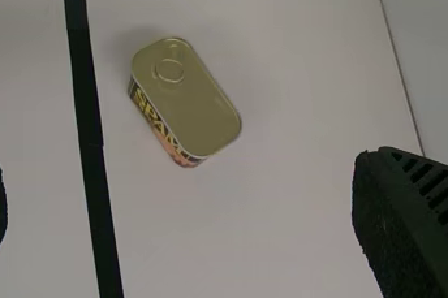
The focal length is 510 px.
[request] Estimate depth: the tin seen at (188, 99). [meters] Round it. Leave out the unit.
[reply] 0.40
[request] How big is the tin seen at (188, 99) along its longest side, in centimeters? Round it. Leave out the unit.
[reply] 10
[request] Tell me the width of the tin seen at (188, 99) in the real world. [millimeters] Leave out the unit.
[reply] 63
